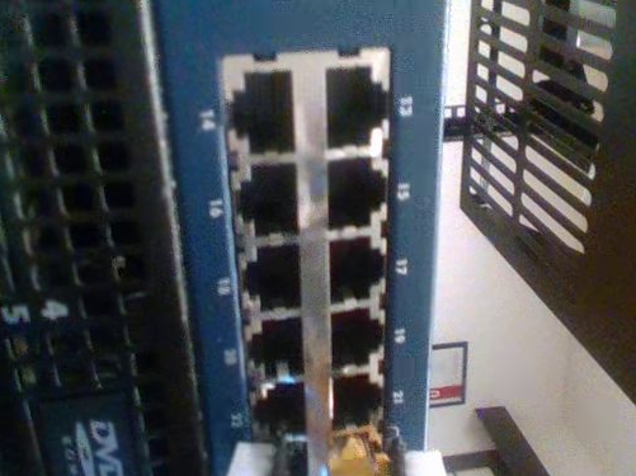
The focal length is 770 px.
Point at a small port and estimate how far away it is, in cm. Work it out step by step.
Location: (356, 185)
Endpoints: (357, 159), (357, 225)
Size in the image = 225 − 159 = 66 px
True size ≈ 1.2 cm
Depth = focal length × true size ÷ size in the image = 770 × 1.2 ÷ 66 = 14.0 cm
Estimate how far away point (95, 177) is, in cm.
11.0
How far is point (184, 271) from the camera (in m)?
0.130
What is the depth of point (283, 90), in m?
0.121
